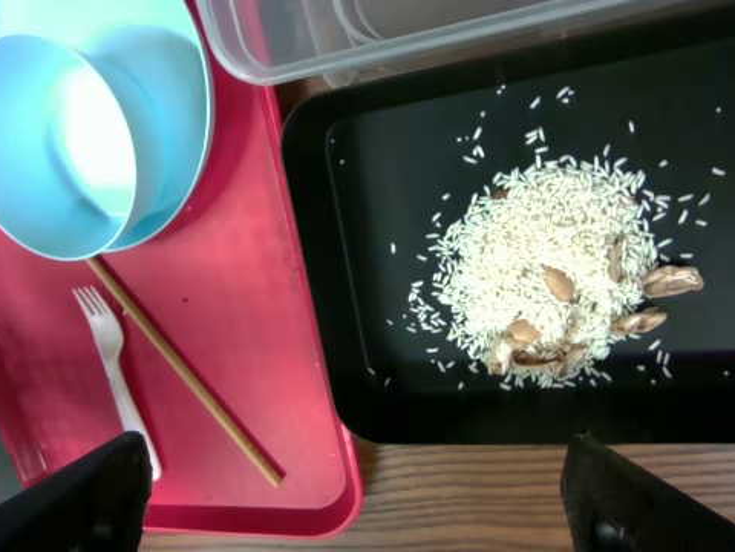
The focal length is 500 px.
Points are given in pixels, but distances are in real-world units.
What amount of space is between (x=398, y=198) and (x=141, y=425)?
0.258 m

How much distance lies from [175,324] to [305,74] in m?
0.221

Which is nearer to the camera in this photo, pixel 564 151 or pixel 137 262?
pixel 564 151

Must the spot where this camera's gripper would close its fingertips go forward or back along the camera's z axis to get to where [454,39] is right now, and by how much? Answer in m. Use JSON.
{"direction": "forward", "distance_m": 0.059}

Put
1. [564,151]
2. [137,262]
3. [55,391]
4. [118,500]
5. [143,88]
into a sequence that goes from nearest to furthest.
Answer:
[118,500] < [564,151] < [143,88] < [137,262] < [55,391]

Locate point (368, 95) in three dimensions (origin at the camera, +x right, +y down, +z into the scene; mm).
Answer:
(0, -91, 250)

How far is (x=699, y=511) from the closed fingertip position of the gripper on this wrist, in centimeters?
5.5

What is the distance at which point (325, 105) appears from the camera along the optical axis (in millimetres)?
248

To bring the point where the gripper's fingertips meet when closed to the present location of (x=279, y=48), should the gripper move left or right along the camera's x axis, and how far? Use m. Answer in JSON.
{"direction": "left", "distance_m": 0.043}

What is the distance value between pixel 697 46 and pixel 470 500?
276 millimetres

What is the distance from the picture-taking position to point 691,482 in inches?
11.11

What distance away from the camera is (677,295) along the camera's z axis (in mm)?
251

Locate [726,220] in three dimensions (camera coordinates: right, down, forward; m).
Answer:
(0.170, -0.026, 0.237)

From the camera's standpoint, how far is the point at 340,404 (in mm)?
280

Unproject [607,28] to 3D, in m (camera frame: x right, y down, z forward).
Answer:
(0.105, -0.109, 0.219)

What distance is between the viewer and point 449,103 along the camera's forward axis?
0.250m

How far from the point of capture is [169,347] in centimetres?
33.7

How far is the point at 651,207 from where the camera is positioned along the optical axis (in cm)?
24.2

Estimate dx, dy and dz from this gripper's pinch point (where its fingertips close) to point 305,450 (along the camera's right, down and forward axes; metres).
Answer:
(-0.040, 0.084, 0.242)

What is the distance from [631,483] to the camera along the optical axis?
0.241ft

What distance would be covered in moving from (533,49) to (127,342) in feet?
1.022

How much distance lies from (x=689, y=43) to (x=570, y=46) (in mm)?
51

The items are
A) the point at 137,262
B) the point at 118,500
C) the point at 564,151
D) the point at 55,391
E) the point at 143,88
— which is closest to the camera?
the point at 118,500

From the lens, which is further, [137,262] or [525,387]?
[137,262]

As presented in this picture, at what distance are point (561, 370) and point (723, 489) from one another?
0.114m

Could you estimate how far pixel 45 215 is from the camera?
299 millimetres

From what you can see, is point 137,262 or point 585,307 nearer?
point 585,307
